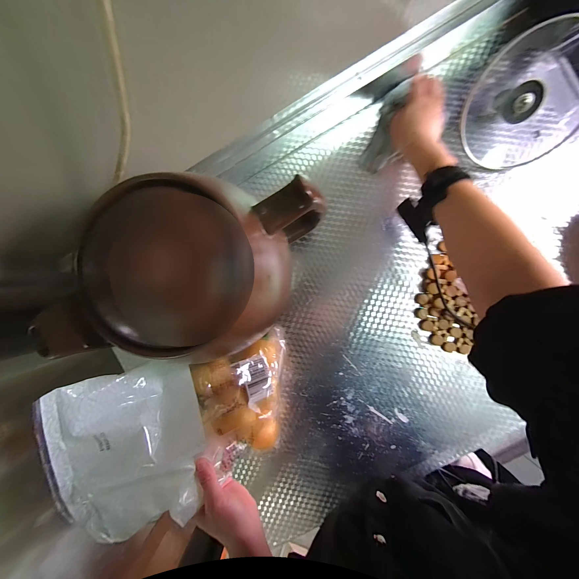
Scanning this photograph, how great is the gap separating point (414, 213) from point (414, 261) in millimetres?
88

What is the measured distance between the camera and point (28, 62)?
162mm

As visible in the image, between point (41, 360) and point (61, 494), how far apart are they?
0.811 m

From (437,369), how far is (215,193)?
42.9 cm

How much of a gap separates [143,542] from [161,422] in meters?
0.812

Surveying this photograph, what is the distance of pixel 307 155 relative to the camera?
16.30 inches

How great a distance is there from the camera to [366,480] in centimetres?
42.2

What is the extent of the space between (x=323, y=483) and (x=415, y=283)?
381 millimetres

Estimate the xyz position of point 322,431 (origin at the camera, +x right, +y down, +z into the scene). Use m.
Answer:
(0.057, 0.247, 0.428)

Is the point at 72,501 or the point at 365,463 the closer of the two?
the point at 72,501

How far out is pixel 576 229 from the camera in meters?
0.374

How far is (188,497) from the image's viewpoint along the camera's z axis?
0.283m

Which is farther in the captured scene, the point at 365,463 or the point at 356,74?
the point at 365,463

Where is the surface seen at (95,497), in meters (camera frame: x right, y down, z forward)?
(-0.203, 0.217, 0.257)

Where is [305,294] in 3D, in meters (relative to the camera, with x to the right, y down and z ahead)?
(0.034, 0.011, 0.508)

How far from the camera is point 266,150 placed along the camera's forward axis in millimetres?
413

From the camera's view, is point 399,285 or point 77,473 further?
point 399,285

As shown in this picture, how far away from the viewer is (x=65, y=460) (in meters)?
0.252

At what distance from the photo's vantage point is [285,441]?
42.9 cm

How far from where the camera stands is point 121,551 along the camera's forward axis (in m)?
0.681

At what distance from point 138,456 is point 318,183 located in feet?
1.450
